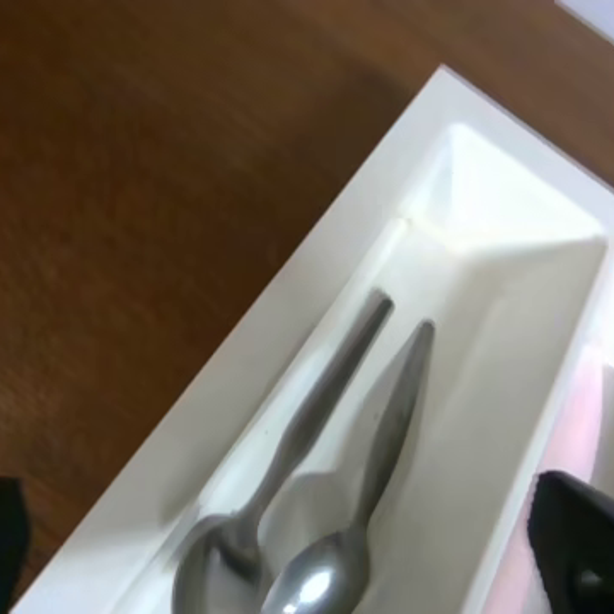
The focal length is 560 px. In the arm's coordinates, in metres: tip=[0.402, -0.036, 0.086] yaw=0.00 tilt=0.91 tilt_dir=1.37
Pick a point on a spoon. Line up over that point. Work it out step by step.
Spoon: pixel (321, 585)
Where the gripper would land: (205, 530)
Offset right in the picture ~ 0.036 m
Offset up in the picture ~ -0.015 m
Picture right, in the arm's axes = (cos(yaw), sin(yaw)) = (cos(0.00), sin(0.00)) = (1.000, 0.000)
Picture up, in the arm's axes = (-sin(yaw), cos(yaw)) = (0.000, 1.000)
Move = offset right * picture right + offset up * picture up = 0.036 * (1.000, 0.000) + (-0.015) * (0.000, 1.000) = (0.036, -0.015) m
Target = tip + move = (0.402, -0.036) + (0.036, -0.015) = (0.438, -0.051) m
Distance to move = sqrt(0.036**2 + (-0.015)**2) = 0.039 m
Already lined up (within 0.02 m)? 0.039 >= 0.02, so no
